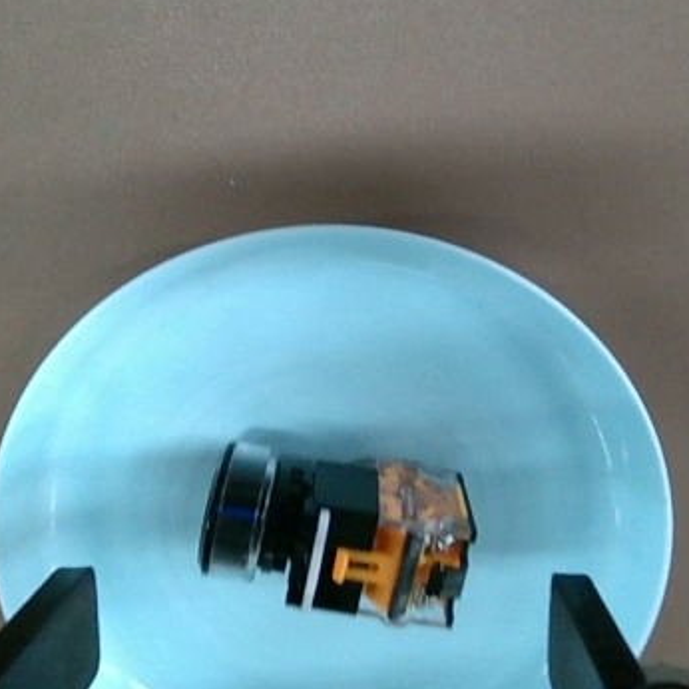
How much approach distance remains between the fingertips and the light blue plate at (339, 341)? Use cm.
About 4.9 centimeters.
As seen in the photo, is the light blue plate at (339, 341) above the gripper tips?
Yes.
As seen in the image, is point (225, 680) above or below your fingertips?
Below.
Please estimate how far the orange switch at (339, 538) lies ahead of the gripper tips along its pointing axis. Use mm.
About 24 millimeters.
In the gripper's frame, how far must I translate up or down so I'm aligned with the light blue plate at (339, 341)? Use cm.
Up: 4.6 centimeters.
